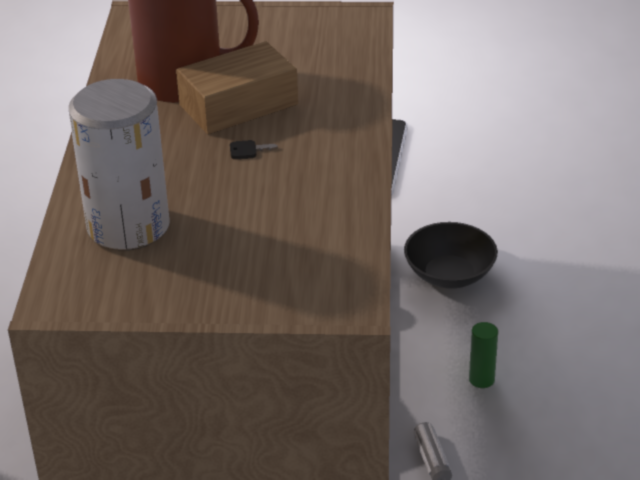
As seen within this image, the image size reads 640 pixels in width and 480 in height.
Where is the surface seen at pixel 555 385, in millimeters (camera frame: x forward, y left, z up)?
(1455, -235, -145)

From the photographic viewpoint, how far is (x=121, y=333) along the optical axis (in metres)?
1.069

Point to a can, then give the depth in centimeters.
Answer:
(120, 163), 108.7 centimeters

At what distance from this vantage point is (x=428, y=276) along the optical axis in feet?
5.060

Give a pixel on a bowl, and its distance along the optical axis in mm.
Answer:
(450,254), 1614 mm

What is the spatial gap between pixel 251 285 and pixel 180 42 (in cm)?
27.4

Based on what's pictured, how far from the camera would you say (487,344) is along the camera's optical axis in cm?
141.6

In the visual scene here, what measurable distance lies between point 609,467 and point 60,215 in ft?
1.862

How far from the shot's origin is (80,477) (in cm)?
116.9

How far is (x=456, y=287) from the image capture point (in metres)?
1.554

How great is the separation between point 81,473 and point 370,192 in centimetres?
32.6

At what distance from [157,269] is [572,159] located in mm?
777

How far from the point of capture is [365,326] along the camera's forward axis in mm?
1067

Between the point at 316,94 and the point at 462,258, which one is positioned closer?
the point at 316,94

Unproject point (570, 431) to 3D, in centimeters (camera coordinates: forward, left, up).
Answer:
(140.5, -24.2, -18.5)

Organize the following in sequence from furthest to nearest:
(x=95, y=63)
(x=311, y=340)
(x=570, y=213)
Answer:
(x=570, y=213), (x=95, y=63), (x=311, y=340)

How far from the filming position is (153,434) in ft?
3.721

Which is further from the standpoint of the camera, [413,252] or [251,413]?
[413,252]

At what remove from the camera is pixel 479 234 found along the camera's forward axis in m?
1.602
